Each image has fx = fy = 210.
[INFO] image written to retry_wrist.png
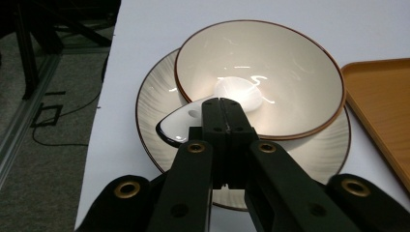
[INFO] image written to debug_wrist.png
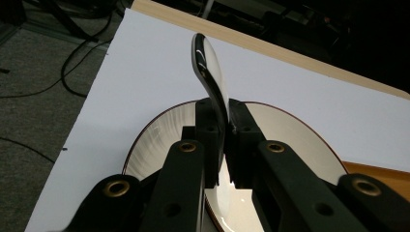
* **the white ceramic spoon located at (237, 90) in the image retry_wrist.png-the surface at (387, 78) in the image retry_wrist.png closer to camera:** the white ceramic spoon located at (237, 90) in the image retry_wrist.png
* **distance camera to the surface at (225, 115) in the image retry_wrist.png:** 3.9in
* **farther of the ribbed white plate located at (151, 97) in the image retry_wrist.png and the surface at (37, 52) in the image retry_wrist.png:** the surface at (37, 52) in the image retry_wrist.png
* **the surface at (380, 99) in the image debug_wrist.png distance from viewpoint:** 17.2in
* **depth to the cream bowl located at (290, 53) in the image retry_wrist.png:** 6.6in
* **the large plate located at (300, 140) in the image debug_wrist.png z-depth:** 6.4in
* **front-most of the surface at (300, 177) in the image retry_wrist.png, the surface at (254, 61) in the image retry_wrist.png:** the surface at (300, 177) in the image retry_wrist.png
